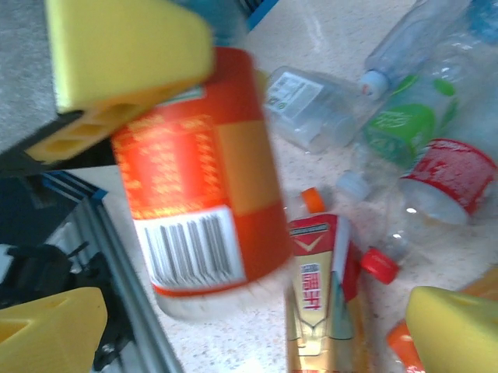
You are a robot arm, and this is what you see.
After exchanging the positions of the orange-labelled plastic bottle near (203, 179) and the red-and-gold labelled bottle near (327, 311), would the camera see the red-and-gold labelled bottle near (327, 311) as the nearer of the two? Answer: yes
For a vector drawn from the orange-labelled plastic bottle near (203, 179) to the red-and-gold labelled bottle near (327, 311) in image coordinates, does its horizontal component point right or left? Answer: right
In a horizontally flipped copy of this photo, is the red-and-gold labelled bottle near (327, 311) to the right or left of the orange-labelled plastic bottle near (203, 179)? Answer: left
